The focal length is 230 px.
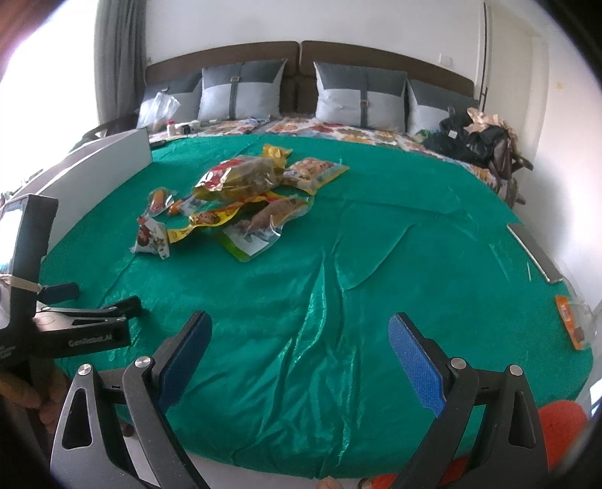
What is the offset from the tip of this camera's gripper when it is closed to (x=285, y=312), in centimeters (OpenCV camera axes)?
(-1.1, 1.6, 5.9)

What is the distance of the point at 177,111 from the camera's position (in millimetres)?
1180

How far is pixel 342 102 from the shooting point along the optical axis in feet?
3.726

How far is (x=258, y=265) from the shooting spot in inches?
9.03

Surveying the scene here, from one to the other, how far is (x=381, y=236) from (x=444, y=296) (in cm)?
10.8

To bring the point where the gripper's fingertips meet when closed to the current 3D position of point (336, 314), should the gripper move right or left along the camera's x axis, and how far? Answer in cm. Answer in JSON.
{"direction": "right", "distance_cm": 3.2}

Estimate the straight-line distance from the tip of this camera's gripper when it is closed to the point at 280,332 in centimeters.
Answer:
5.5

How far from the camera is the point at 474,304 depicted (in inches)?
7.47

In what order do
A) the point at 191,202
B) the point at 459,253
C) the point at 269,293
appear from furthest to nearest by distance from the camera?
1. the point at 191,202
2. the point at 459,253
3. the point at 269,293

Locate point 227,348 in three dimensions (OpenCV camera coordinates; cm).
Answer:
(-5.3, 7.5, 16.0)

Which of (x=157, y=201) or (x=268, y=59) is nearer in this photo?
(x=157, y=201)

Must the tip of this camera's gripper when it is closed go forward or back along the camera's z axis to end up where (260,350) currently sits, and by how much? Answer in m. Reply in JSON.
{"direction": "forward", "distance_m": 0.031}

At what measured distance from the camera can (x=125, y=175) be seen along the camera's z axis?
1.318 feet

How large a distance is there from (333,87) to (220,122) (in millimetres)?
700

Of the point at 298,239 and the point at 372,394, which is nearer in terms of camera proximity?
the point at 372,394

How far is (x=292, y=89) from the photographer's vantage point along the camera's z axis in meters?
1.237

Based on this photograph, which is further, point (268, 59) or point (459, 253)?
point (268, 59)

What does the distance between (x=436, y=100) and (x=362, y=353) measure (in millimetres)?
1562

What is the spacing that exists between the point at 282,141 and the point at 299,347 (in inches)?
21.97

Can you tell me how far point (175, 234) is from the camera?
23.1 centimetres

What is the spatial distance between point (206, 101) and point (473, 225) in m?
1.544

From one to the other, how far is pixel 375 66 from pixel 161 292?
1620 millimetres

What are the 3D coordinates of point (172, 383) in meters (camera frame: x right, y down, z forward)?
(-0.045, 0.048, 0.064)

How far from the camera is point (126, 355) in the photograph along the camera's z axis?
0.460ft

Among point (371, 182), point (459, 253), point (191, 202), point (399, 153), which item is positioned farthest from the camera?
point (399, 153)

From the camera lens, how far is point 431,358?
0.069 meters

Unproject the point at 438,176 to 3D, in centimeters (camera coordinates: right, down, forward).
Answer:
(33.9, -17.4, 46.5)
